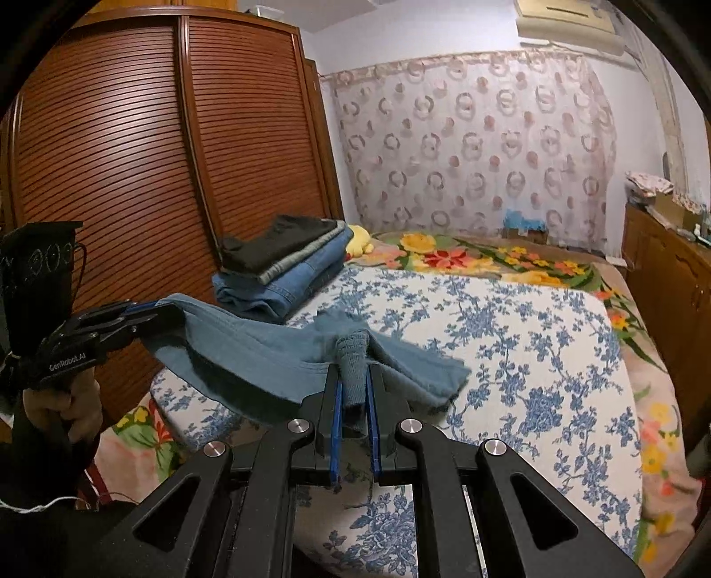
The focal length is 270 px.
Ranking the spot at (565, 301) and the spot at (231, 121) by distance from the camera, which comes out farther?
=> spot at (231, 121)
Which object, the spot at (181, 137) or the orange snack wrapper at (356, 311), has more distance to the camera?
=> no orange snack wrapper in this image
